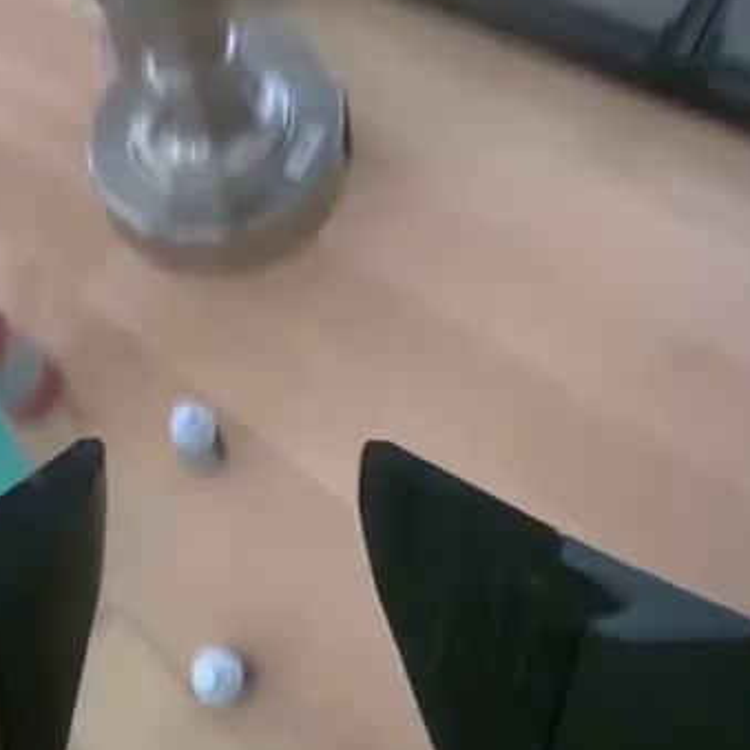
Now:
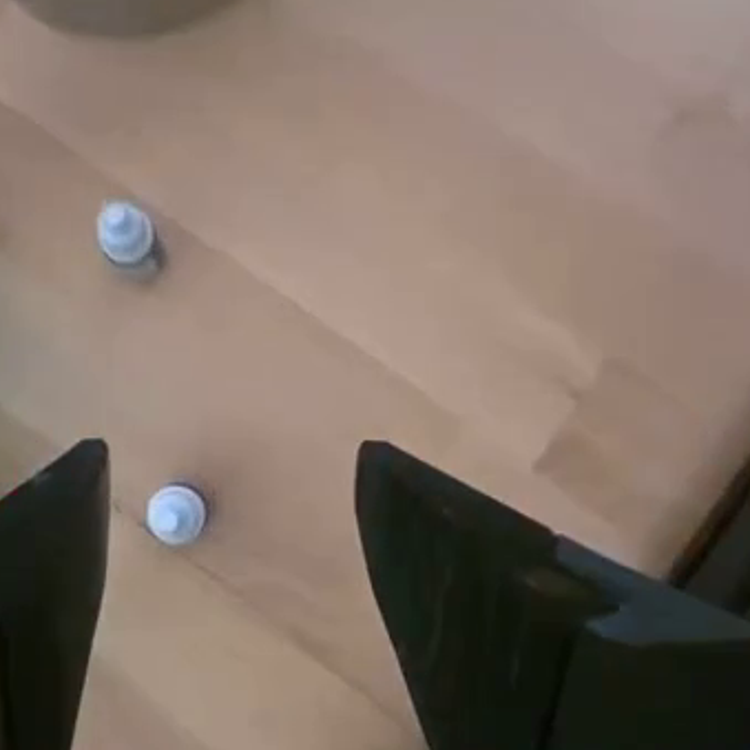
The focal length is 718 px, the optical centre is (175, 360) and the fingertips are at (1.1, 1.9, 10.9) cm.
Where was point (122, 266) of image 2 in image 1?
[189, 457]
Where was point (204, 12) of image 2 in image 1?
[274, 258]
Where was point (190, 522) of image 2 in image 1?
[228, 684]
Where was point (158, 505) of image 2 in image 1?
[201, 666]
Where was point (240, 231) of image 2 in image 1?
[293, 431]
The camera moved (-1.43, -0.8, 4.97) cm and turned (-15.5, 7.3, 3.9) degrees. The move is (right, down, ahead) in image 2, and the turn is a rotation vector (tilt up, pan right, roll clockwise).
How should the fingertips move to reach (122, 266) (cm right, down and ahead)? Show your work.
Match in image 1: (189, 457)
Lens distortion: small
Corrected for the turn = (189, 457) rotated by (15.5, -7.3, -3.9) degrees = (97, 263)
Parallax in x = 97 - 122 = -25 px
Pixels from centre = 97 - 175 = -78 px
Depth = (focal length × move right - pixels from centre × move ahead) / parallax = (718 × (-1.43) - (-78) × 4.97) / (-25) = (-1026.74 - (-387.66)) / (-25) = -639.08 / (-25) = 25.6 cm
Right of the camera = (x - centre x) × depth / focal length = (122 - 175) × 25.6 / 718 = -1.9 cm
Down from the camera = (y - centre y) × depth / focal length = (266 - 360) × 25.6 / 718 = -3.4 cm
From the fingertips = (right, down, depth) - fingertips = (-1.9, -3.4, 25.6) - (1.1, 1.9, 10.9) = (-3.0, -5.3, 14.7) cm
Between the fingers? no
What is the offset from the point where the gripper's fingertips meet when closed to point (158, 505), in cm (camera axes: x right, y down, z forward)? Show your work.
Match in image 1: (201, 666)
Lens distortion: small
Corrected for the turn = (201, 666) rotated by (15.5, -7.3, -3.9) degrees = (123, 457)
Parallax in y = 457 - 505 = -48 px
Pixels from centre = 457 - 360 = 97 px
Depth = (focal length × move down - pixels from centre × move ahead) / parallax = (718 × (-0.8) - 97 × 4.97) / (-48) = (-574.4 - 482.09) / (-48) = -1056.49 / (-48) = 22.0 cm
Right of the camera = (x - centre x) × depth / focal length = (158 - 175) × 22.0 / 718 = -0.5 cm
Down from the camera = (y - centre y) × depth / focal length = (505 - 360) × 22.0 / 718 = 4.4 cm
From the fingertips = (right, down, depth) - fingertips = (-0.5, 4.4, 22.0) - (1.1, 1.9, 10.9) = (-1.6, 2.5, 11.1) cm
Between the fingers? no
